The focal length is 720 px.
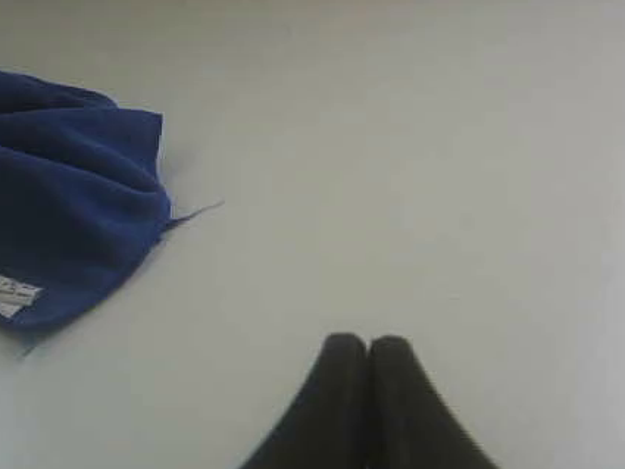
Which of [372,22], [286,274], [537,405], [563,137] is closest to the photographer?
[537,405]

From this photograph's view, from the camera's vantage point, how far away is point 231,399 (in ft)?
1.05

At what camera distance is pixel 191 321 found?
361 mm

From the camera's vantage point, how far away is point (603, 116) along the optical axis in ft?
1.61

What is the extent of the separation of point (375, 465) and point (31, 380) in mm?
277

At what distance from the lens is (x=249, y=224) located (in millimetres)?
420

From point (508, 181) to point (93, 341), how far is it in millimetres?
252

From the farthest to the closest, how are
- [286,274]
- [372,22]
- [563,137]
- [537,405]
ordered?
[372,22] > [563,137] > [286,274] > [537,405]

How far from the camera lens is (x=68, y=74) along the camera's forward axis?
594 mm

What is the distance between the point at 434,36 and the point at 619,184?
0.825 ft

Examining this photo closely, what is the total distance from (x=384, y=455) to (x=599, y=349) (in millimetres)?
270

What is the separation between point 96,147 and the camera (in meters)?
0.41

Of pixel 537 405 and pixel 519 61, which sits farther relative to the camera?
pixel 519 61

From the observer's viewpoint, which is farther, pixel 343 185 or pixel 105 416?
pixel 343 185

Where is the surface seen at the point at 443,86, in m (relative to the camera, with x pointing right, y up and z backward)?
(0.100, 0.113, -0.542)

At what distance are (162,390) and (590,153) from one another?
30.0 centimetres

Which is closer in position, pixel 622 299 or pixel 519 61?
pixel 622 299

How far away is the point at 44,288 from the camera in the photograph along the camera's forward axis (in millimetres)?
374

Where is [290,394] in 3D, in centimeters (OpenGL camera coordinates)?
(-0.9, -6.9, -32.0)

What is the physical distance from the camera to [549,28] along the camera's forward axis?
2.023 feet

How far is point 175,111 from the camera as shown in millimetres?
534

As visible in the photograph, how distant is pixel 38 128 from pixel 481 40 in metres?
0.37

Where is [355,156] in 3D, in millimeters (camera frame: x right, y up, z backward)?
(28, 51, -471)
